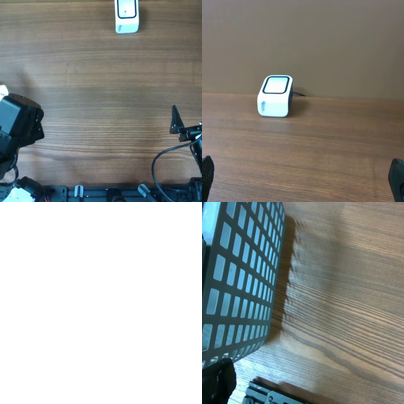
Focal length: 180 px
Operator: Camera-to-grey basket at (x=227, y=286) range?
(A) 0.207 meters
(B) 0.587 meters
(C) 0.415 meters
(D) 0.293 meters
Robot: A
Operator: How far is the grey basket at (x=227, y=286) displaced sideways from the gripper fingers?
(A) left by 0.109 meters
(B) right by 0.109 meters
Robot: A
